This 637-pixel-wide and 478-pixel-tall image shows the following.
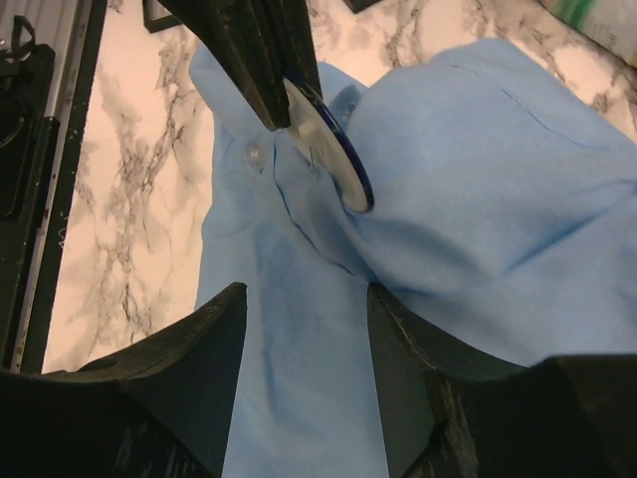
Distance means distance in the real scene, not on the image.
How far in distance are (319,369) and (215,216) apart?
0.14 metres

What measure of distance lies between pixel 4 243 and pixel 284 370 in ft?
0.95

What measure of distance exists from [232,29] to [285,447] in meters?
0.24

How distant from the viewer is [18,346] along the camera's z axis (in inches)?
12.71

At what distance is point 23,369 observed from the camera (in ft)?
1.03

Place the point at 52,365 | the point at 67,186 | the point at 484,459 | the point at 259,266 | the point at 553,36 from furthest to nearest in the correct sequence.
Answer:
1. the point at 67,186
2. the point at 553,36
3. the point at 52,365
4. the point at 259,266
5. the point at 484,459

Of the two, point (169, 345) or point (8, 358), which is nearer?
point (169, 345)

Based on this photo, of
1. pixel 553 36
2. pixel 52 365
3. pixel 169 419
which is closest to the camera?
pixel 169 419

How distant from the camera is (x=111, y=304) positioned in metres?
0.32

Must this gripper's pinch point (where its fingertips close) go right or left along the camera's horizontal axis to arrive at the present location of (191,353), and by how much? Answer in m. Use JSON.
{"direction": "left", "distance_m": 0.023}

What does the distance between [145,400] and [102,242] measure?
1.034ft

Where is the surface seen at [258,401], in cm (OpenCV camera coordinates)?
(-4.0, 10.3, 25.1)

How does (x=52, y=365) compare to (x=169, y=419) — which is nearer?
(x=169, y=419)

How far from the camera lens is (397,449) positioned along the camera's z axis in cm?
9.1

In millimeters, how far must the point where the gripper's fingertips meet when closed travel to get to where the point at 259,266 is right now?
135

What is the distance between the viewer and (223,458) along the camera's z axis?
114mm

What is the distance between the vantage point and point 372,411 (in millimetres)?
241

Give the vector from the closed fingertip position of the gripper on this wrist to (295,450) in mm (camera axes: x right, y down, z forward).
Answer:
(-10, 111, 93)

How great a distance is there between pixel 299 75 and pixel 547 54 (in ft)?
1.10

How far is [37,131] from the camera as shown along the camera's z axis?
0.38 meters

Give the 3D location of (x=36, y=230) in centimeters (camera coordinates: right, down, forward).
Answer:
(-26.3, -1.0, 35.7)

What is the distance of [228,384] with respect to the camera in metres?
0.12

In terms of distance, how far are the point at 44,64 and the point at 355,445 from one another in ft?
1.55

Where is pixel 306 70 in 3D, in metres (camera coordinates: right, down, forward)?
(-0.003, -0.038, 0.088)

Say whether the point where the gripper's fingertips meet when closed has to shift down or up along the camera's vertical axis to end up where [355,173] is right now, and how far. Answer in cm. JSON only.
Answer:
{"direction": "up", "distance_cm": 3.5}

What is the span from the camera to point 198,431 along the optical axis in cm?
9.2

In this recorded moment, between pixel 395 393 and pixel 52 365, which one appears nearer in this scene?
pixel 395 393
